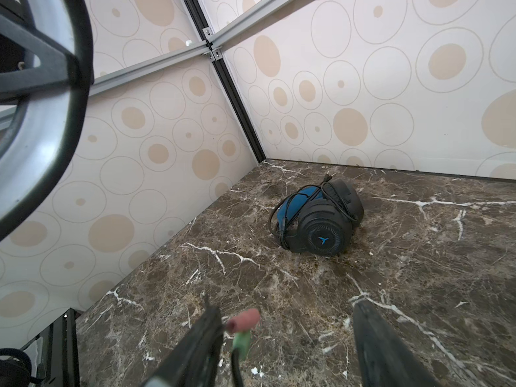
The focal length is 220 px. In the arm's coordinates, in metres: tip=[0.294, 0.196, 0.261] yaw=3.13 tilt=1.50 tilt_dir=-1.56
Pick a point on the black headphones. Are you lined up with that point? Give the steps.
Black headphones: at (321, 212)
Spot straight below the gripper: below the image
Offset right in the image ≈ 0.009 m
Offset up in the image ≈ 0.250 m
Image right, in the arm's axes = (cos(yaw), sin(yaw)) = (cos(3.13), sin(3.13)) = (-1.000, 0.012)
Image up, in the arm's axes = (-sin(yaw), cos(yaw)) = (-0.012, -1.000)
Move = offset right × image right + offset up × image up = 0.009 × (-1.000, 0.012) + 0.250 × (-0.012, -1.000) = (-0.012, -0.250) m
New position = tip + move = (0.294, 0.196) + (-0.012, -0.250) = (0.282, -0.054) m
Length of the move = √((-0.012)² + (-0.250)²) = 0.250 m
Lined up (within 0.02 m)? 0.250 ≥ 0.02, so no
